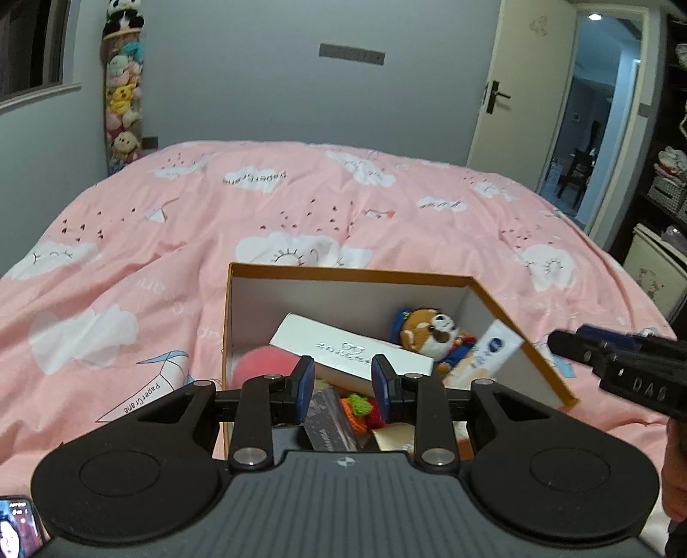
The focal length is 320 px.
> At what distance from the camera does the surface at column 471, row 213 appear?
85.9cm
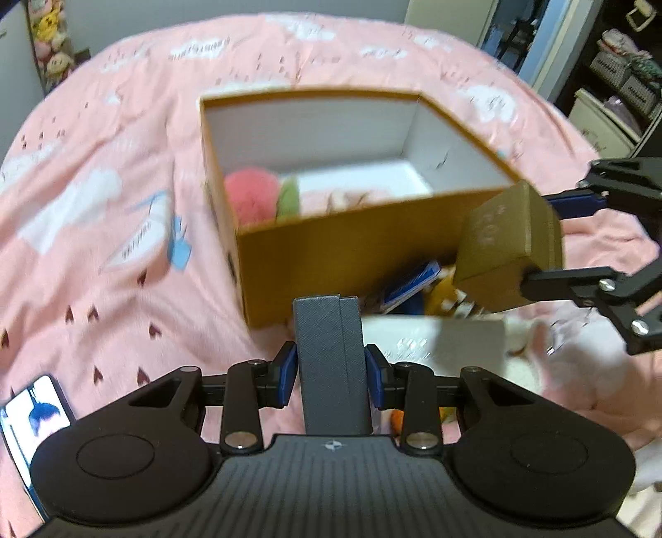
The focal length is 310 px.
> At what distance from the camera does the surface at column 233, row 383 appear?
9.2cm
